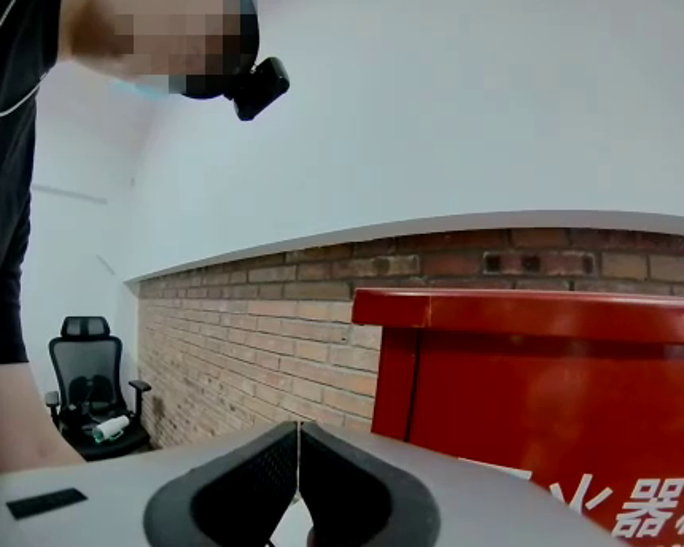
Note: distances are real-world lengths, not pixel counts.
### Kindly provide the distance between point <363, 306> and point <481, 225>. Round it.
37 centimetres

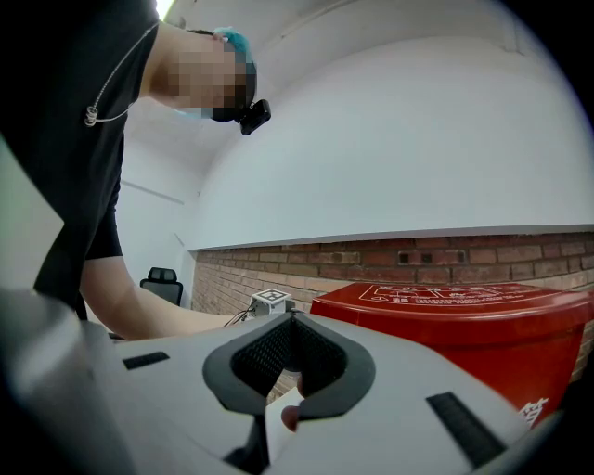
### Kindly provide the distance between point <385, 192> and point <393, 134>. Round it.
24 centimetres

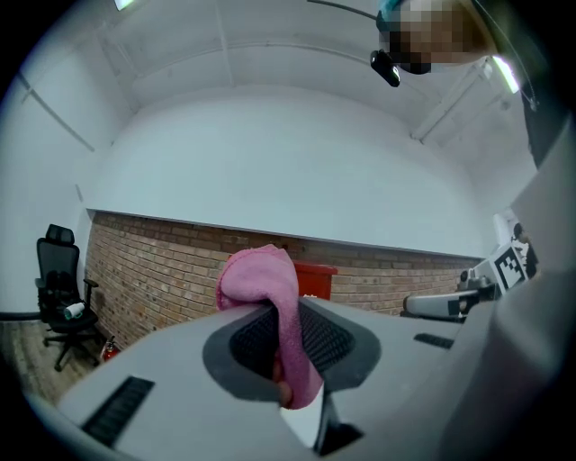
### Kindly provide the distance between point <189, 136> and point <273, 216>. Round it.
97 centimetres

